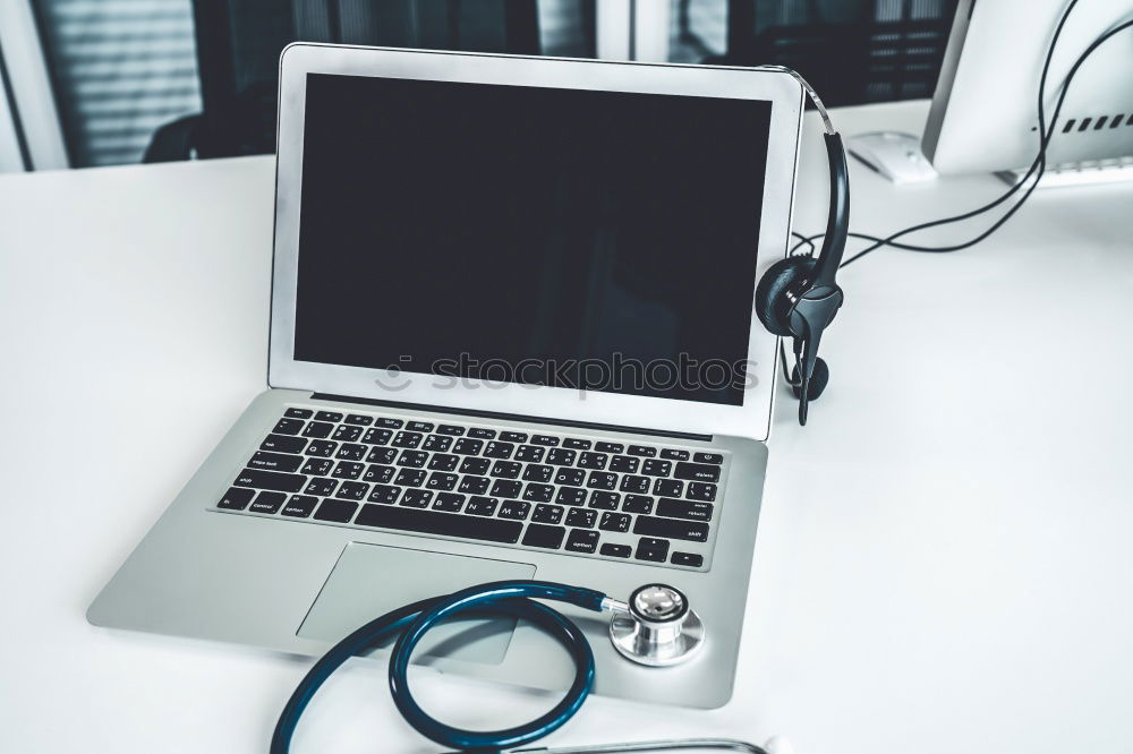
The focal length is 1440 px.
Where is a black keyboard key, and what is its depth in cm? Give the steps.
Pixel: (440, 523)
Edge pixels: (358, 514), (521, 531)
Size in the image = √((521 − 358)² + (531 − 514)²) = 164 px
Actual size ≈ 8.6 cm
Distance = focal length × actual size / size in the image = 1440 × 8.6 / 164 = 75.5 cm
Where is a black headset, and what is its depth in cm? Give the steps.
Pixel: (810, 283)
Edge pixels: (800, 422), (820, 103)
Size in the image = √((820 − 800)² + (422 − 103)²) = 320 px
Actual size ≈ 17.4 cm
Distance = focal length × actual size / size in the image = 1440 × 17.4 / 320 = 78.3 cm
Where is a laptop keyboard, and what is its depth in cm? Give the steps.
Pixel: (487, 485)
Edge pixels: (247, 462), (714, 507)
Size in the image = √((714 − 247)² + (507 − 462)²) = 469 px
Actual size ≈ 25.2 cm
Distance = focal length × actual size / size in the image = 1440 × 25.2 / 469 = 77.4 cm
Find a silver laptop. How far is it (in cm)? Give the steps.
Pixel: (495, 361)
Edge pixels: (280, 650), (710, 73)
Size in the image = √((710 − 280)² + (650 − 73)²) = 720 px
Actual size ≈ 40.3 cm
Distance = focal length × actual size / size in the image = 1440 × 40.3 / 720 = 80.6 cm
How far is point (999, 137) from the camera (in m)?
1.064
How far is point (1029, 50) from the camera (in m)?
1.014
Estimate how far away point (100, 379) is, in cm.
90.9
